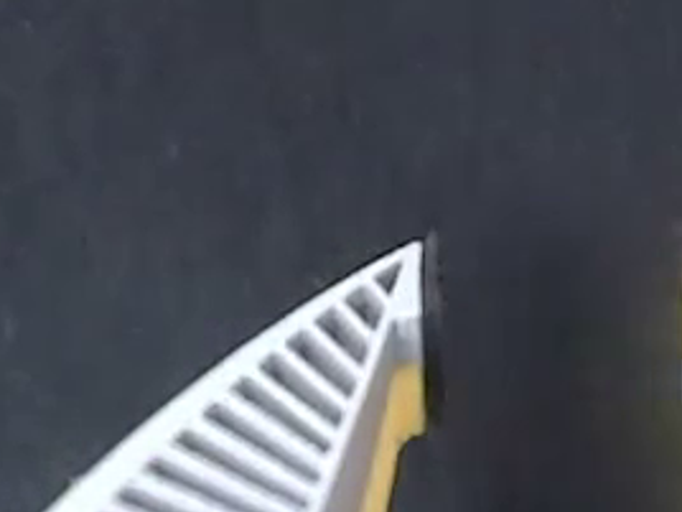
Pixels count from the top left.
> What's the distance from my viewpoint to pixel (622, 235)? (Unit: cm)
I'd estimate 17.8 centimeters.
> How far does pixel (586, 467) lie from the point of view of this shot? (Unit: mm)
Maybe 170 millimeters.
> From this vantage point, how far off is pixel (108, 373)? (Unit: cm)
I'd estimate 17.3 centimeters.
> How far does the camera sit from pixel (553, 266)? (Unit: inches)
About 7.0 inches from the camera.
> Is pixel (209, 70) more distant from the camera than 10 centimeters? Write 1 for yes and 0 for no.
1
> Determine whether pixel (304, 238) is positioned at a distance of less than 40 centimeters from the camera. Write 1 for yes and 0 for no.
1
